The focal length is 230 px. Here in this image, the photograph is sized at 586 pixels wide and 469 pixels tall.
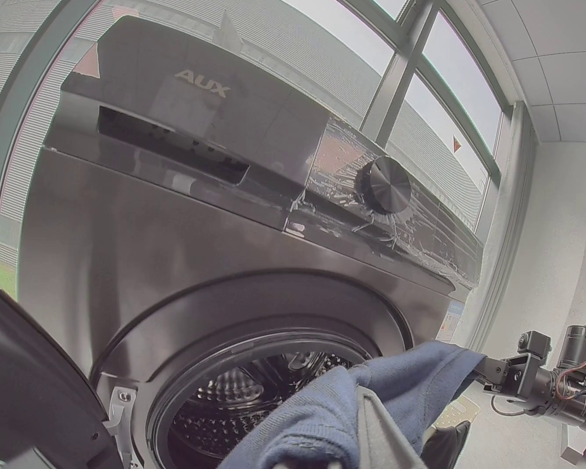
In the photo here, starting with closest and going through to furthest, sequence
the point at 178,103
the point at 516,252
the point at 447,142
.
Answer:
the point at 178,103, the point at 447,142, the point at 516,252

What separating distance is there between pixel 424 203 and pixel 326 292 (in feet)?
0.538

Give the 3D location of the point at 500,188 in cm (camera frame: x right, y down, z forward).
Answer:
(178.9, -48.4, 148.8)

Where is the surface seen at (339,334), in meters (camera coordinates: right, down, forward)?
(0.051, 0.114, 0.240)

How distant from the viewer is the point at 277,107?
180 mm

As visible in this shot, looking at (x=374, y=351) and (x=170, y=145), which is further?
(x=374, y=351)

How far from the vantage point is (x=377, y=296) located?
244 mm

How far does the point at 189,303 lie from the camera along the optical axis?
0.586 ft

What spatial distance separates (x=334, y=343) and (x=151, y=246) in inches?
7.84

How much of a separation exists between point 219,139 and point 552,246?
2.710 metres

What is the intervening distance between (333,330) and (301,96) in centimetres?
23.6

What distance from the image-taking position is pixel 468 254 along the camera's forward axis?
0.982 ft

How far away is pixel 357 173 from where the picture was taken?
0.209 m

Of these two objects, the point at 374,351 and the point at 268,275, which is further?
the point at 374,351

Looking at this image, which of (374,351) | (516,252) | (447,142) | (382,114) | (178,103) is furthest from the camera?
(516,252)

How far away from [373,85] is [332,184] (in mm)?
1288

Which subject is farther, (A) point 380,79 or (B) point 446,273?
(A) point 380,79

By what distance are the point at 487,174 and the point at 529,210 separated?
0.721 metres

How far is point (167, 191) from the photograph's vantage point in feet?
0.528

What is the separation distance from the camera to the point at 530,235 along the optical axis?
1.508 m

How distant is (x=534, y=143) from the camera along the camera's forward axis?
1.592 m

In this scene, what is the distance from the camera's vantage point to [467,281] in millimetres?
299

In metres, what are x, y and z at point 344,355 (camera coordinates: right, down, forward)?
(0.056, 0.140, 0.236)
